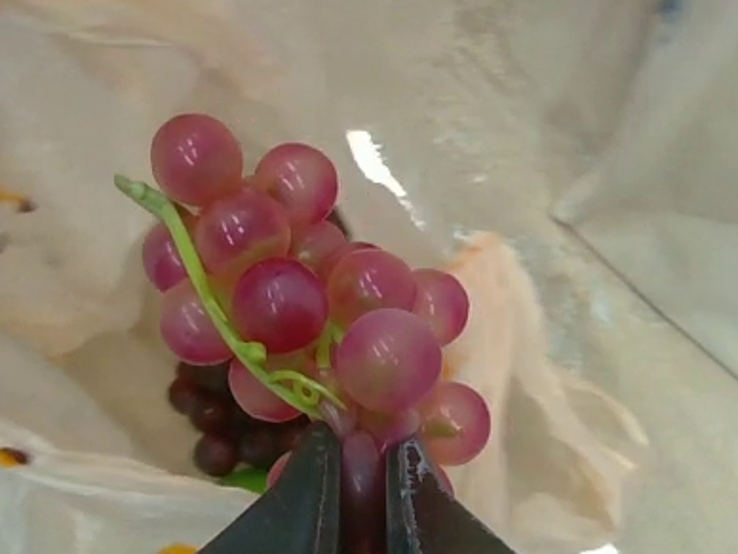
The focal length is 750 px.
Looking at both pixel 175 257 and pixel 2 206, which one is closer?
pixel 175 257

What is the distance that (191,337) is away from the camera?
14.0 cm

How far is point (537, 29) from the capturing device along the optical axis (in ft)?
1.36

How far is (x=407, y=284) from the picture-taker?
0.483ft

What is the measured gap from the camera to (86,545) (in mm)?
319

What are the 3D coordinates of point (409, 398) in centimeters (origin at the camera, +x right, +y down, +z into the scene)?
(0.7, 2.1, 12.5)

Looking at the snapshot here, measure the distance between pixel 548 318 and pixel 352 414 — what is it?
0.27m

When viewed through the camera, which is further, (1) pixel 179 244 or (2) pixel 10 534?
(2) pixel 10 534

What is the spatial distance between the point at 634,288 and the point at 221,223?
0.939ft

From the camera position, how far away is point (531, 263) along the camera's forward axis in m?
0.39

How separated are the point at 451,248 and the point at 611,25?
5.89 inches

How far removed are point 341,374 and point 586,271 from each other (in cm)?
28.2

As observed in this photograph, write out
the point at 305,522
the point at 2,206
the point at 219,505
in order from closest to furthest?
1. the point at 305,522
2. the point at 219,505
3. the point at 2,206

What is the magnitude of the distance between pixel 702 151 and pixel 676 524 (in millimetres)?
178

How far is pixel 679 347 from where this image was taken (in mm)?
370

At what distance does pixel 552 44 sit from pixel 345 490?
13.91 inches

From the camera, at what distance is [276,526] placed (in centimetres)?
8.9

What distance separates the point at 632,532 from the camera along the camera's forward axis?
0.35 metres

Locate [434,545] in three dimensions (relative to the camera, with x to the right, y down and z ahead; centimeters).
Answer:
(0.7, 3.0, 8.3)

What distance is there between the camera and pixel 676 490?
0.35 metres

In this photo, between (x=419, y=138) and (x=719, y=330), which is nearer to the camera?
(x=719, y=330)

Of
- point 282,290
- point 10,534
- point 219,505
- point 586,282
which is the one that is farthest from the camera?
point 586,282

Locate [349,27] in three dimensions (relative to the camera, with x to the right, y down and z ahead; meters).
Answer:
(-0.011, -0.135, 0.423)
